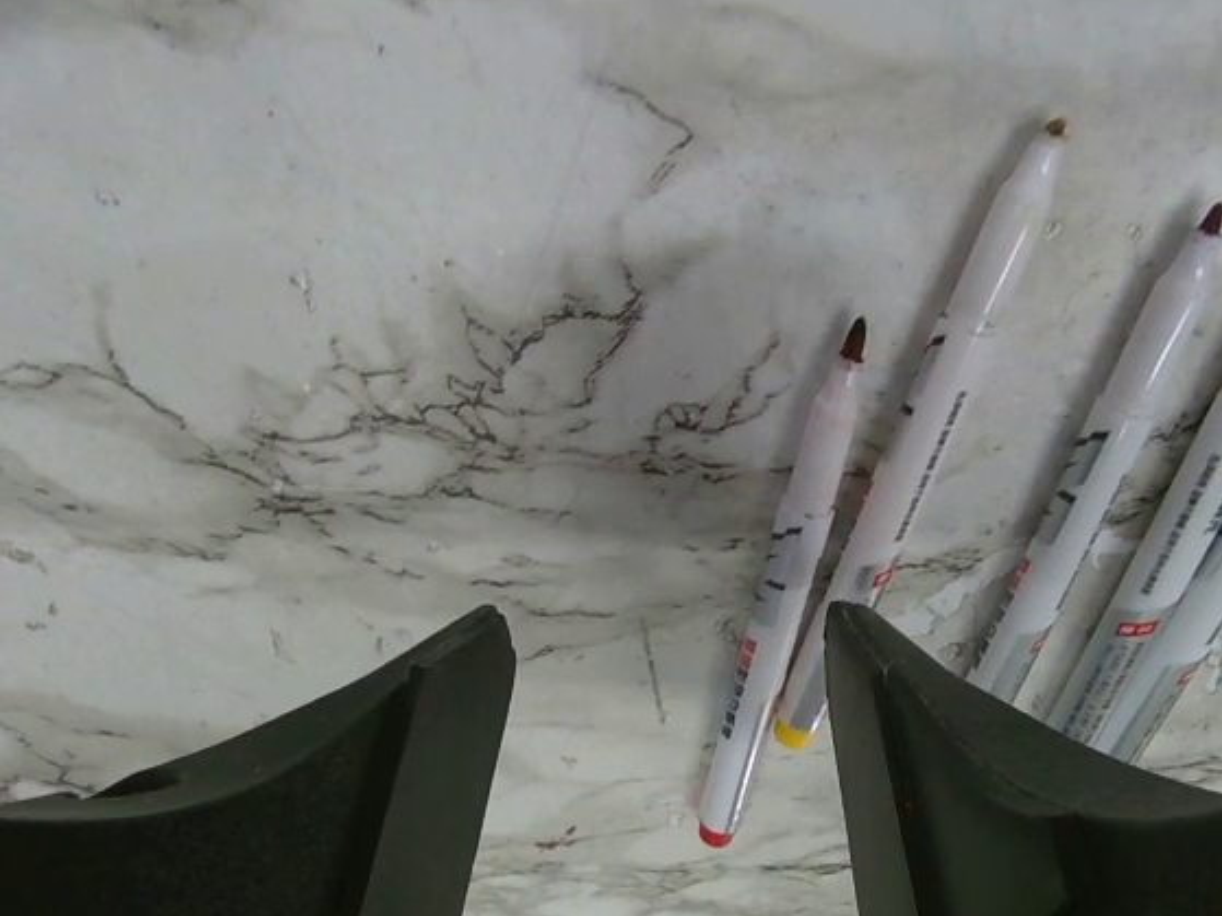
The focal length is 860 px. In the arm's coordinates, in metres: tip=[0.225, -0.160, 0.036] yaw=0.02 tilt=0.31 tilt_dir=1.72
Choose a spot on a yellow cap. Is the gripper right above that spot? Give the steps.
Yellow cap: at (790, 737)
Where the gripper would land: (674, 544)
Gap right in the image: about 0.024 m
Gap up in the image: about -0.043 m
Image right, in the arm's axes = (cos(yaw), sin(yaw)) = (cos(0.02), sin(0.02)) = (1.000, 0.020)
Image up, in the arm's axes = (-sin(yaw), cos(yaw)) = (-0.020, 1.000)
Move = gap right * image right + gap up * image up = 0.024 * (1.000, 0.020) + (-0.043) * (-0.020, 1.000) = (0.025, -0.043) m
New position = tip + move = (0.225, -0.160) + (0.025, -0.043) = (0.250, -0.203) m
Length of the move = sqrt(0.025^2 + (-0.043)^2) = 0.050 m
Lined up (within 0.02 m)? 0.050 >= 0.02, so no
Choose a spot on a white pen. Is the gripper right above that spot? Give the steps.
White pen: at (1017, 217)
Where the gripper would land: (674, 544)
Gap right in the image: about 0.052 m
Gap up in the image: about 0.065 m
Image right, in the arm's axes = (cos(yaw), sin(yaw)) = (cos(0.02), sin(0.02)) = (1.000, 0.020)
Image up, in the arm's axes = (-sin(yaw), cos(yaw)) = (-0.020, 1.000)
Move = gap right * image right + gap up * image up = 0.052 * (1.000, 0.020) + 0.065 * (-0.020, 1.000) = (0.051, 0.066) m
New position = tip + move = (0.225, -0.160) + (0.051, 0.066) = (0.276, -0.094) m
Length of the move = sqrt(0.051^2 + 0.066^2) = 0.083 m
Lined up (within 0.02 m)? 0.083 >= 0.02, so no
